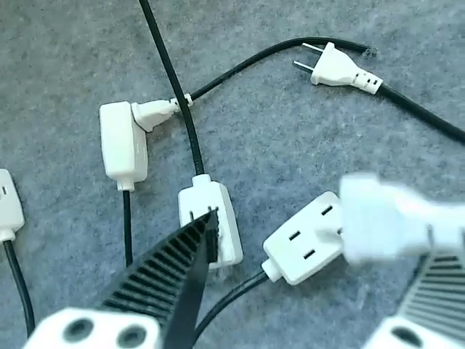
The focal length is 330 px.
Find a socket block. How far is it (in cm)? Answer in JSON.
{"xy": [305, 248], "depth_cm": 18.0}
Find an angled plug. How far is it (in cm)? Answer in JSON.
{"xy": [156, 110], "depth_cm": 23.0}
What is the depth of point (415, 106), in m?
0.20
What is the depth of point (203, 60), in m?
0.26
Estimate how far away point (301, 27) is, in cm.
24.7
